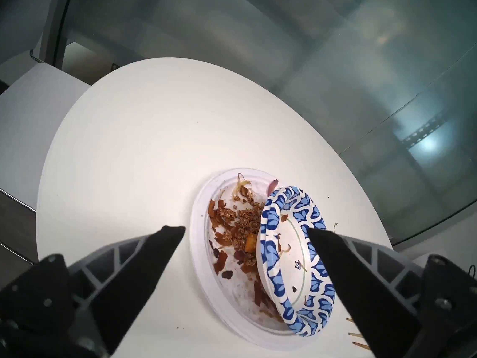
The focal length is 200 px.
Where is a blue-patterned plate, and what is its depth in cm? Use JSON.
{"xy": [298, 283], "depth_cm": 28.3}
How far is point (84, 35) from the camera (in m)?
0.68
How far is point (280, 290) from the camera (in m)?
0.18
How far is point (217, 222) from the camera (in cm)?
26.5
